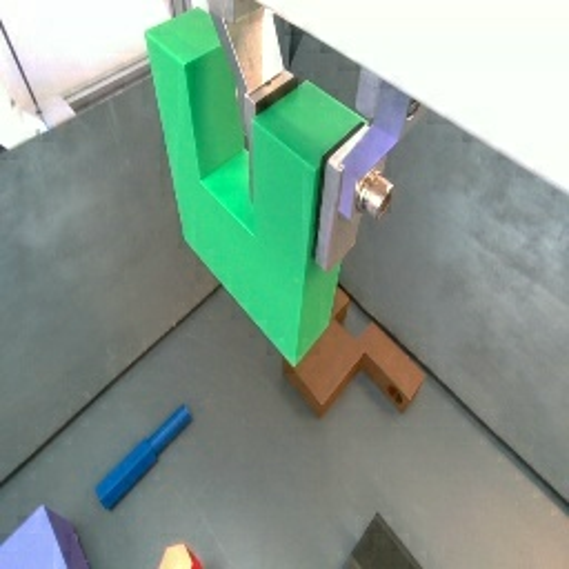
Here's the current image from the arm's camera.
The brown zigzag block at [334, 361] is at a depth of 38 centimetres.
